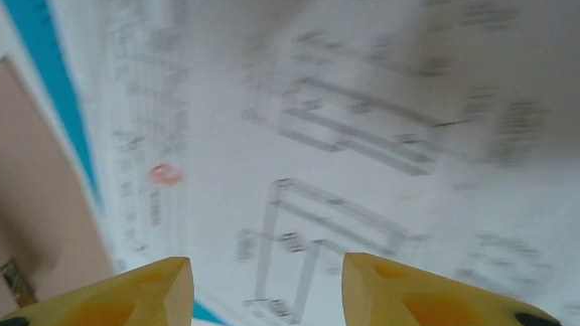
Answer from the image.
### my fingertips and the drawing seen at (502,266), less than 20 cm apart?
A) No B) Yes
B

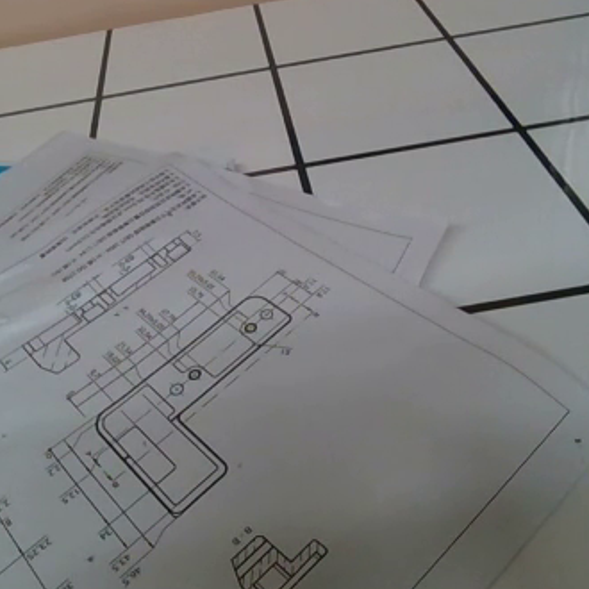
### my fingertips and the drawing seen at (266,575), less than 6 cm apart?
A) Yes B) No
B

